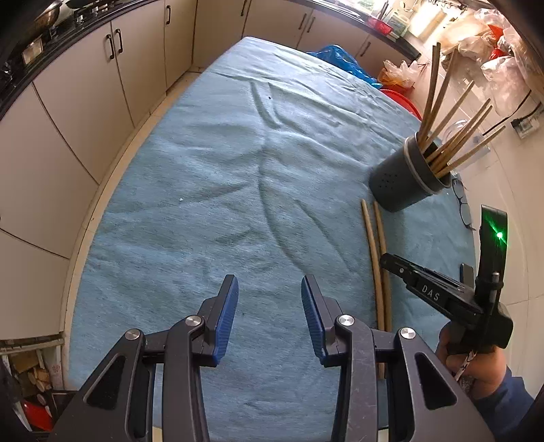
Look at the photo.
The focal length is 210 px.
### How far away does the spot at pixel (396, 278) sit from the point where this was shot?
~23.5 centimeters.

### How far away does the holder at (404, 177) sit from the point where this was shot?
~21.0 centimeters.

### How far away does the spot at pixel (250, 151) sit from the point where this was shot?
~23.2 centimeters.

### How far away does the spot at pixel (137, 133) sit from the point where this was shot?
~96.0 centimeters.

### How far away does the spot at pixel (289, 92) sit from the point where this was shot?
~29.0 centimeters.

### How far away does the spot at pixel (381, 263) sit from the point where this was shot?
~22.7 centimeters.

